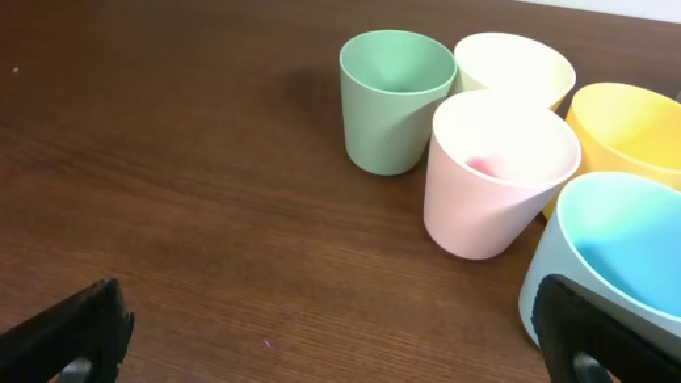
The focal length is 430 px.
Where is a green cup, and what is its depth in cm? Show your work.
Pixel: (396, 63)
Edges: (398, 30), (398, 173)
Span in pixels = 173 - 30 = 143 px
Physical span ≈ 10.2 cm
Depth = focal length * physical span / span in pixels = 430 * 10.2 / 143 = 30.7 cm
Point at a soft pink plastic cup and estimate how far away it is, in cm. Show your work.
Pixel: (505, 154)
Edges: (427, 229), (535, 106)
Span in pixels = sqrt((535 - 427)^2 + (229 - 106)^2) = 164 px
Physical span ≈ 9.8 cm
Depth = focal length * physical span / span in pixels = 430 * 9.8 / 164 = 25.7 cm
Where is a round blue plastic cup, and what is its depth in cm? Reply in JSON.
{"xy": [637, 241], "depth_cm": 22.0}
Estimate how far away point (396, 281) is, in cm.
25.5
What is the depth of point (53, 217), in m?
0.277
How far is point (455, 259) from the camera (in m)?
0.269
